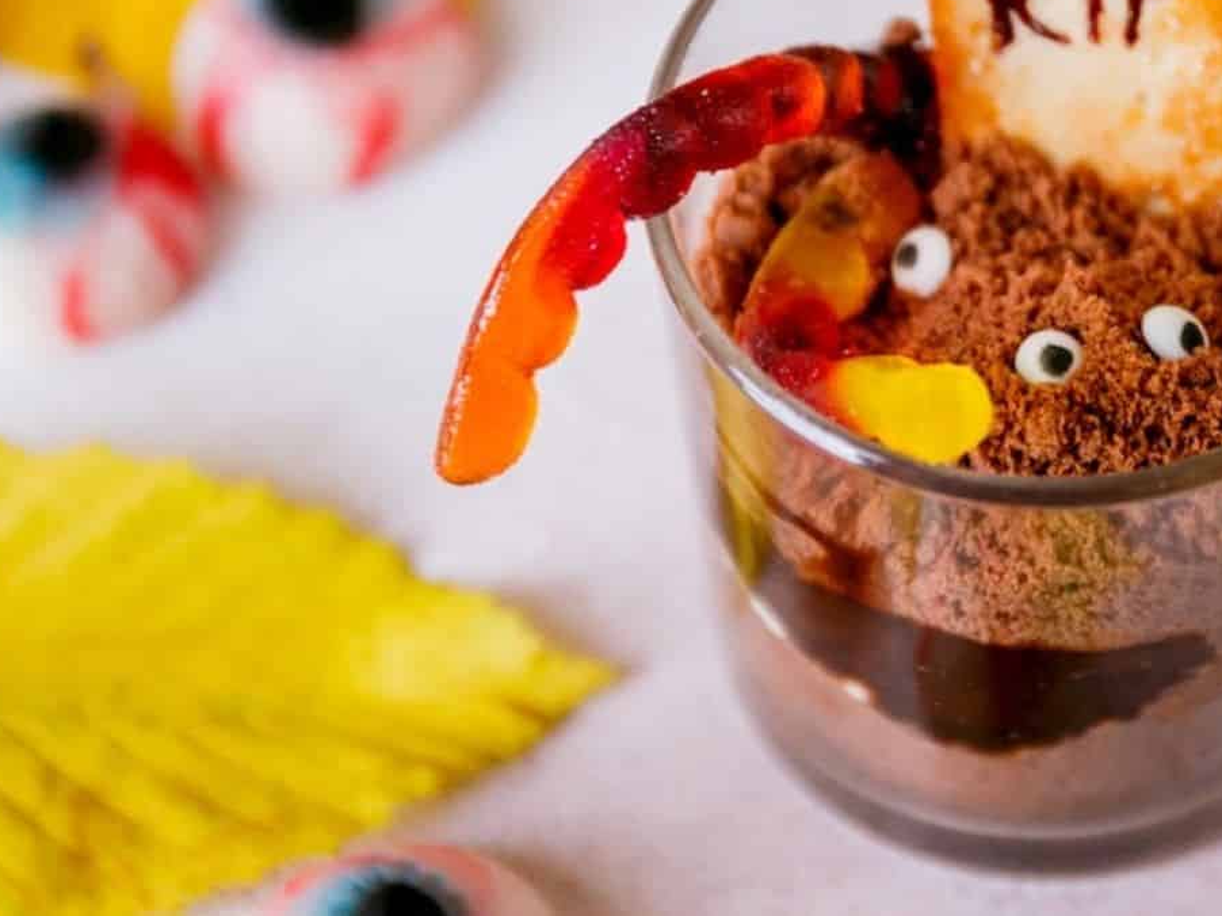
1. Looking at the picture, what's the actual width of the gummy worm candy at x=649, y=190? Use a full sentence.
The real width of the gummy worm candy at x=649, y=190 is roughly 0.9 cm.
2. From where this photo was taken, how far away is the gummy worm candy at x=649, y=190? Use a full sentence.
The distance between the lens and the gummy worm candy at x=649, y=190 is 35.3 cm.
